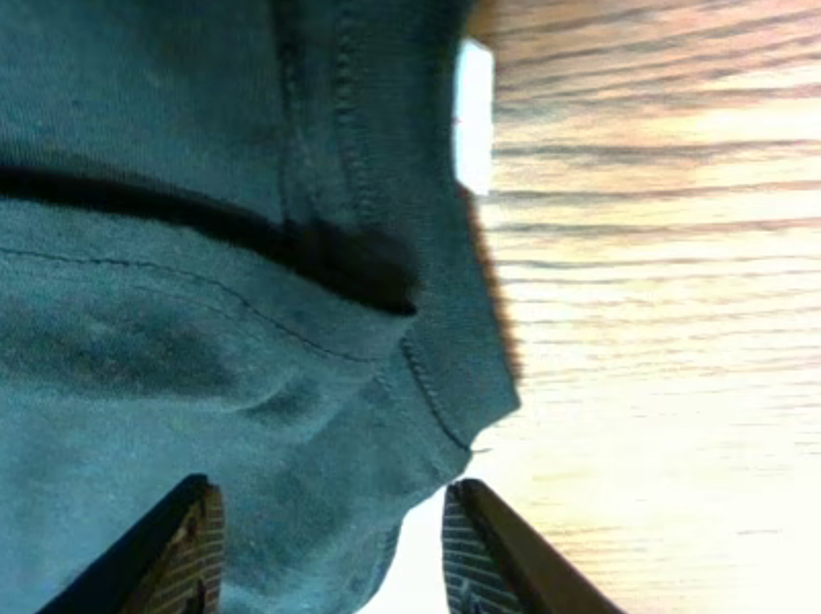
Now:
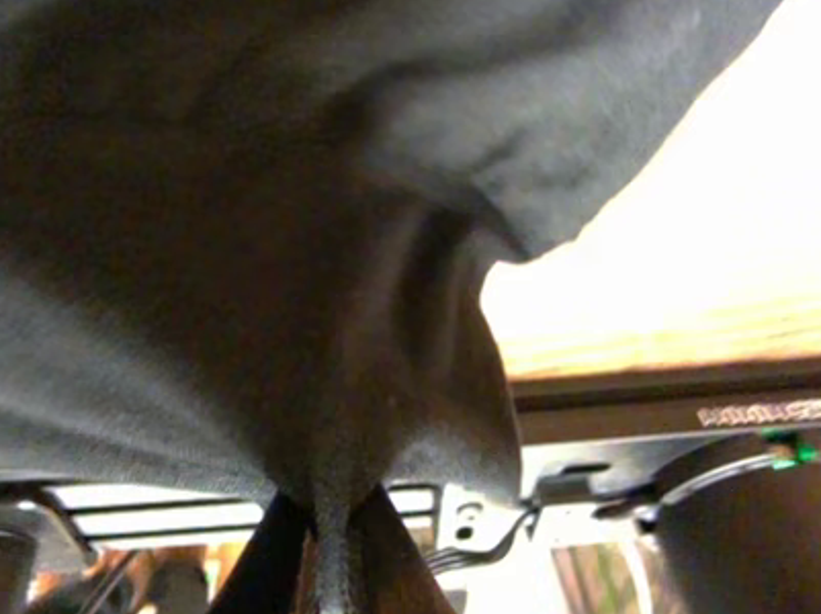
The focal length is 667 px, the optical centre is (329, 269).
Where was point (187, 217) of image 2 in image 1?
out of view
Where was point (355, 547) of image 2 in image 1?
on the gripper
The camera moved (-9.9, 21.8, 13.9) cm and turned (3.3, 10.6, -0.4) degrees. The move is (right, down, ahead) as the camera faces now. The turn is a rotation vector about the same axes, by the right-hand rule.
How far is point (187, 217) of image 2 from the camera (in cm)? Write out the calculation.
Match in image 1: out of view, so can't triangulate
Depth by eye ≈ 14.2 cm
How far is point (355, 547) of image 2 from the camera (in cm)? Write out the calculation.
Match in image 1: it moves with the camera, so can't triangulate
Depth by eye ≈ 7.0 cm
